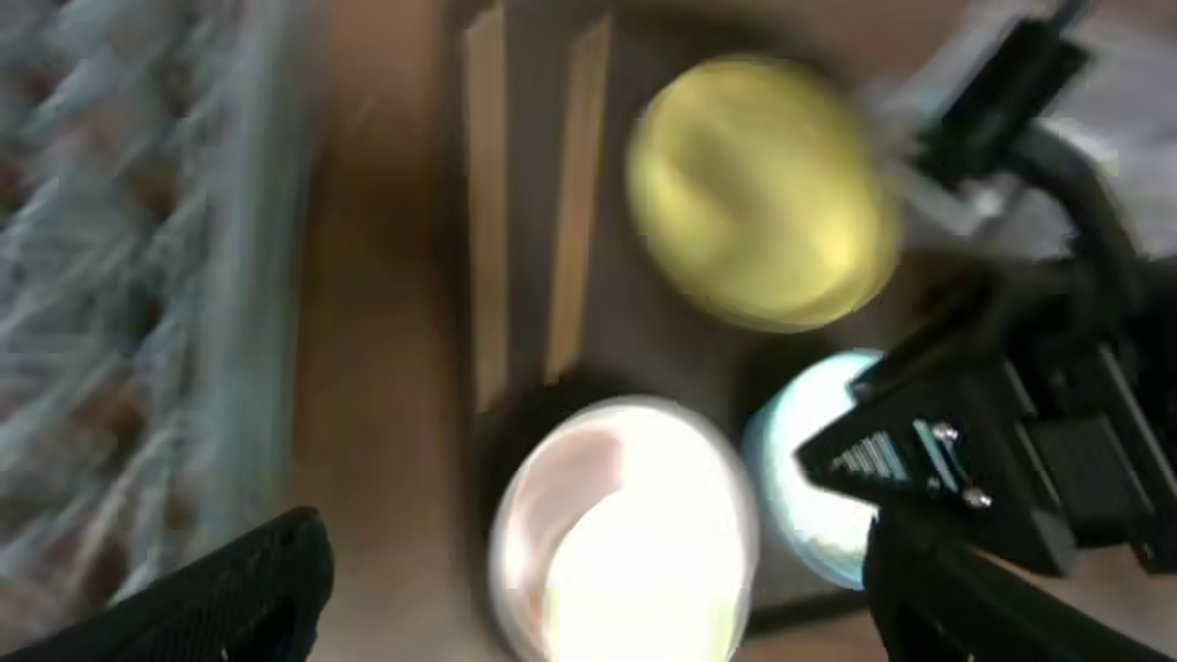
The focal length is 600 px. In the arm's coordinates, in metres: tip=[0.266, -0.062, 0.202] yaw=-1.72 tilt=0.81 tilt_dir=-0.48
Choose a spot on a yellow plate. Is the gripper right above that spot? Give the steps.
Yellow plate: pixel (754, 194)
Where the gripper would land: (447, 525)
Error right in the picture ≈ 0.184 m
Error up in the picture ≈ 0.212 m
Picture right, in the arm's axes = (cos(yaw), sin(yaw)) = (cos(-1.72), sin(-1.72)) = (-0.149, -0.989)
Picture up, in the arm's axes = (-sin(yaw), cos(yaw)) = (0.989, -0.149)
Move = error right * picture right + error up * picture up = 0.184 * (-0.149, -0.989) + 0.212 * (0.989, -0.149) = (0.182, -0.214) m
Goal = tip + move = (0.266, -0.062) + (0.182, -0.214) = (0.448, -0.276) m
Length of the move = sqrt(0.182^2 + (-0.214)^2) = 0.281 m
Lined up (within 0.02 m)? 0.281 >= 0.02, so no
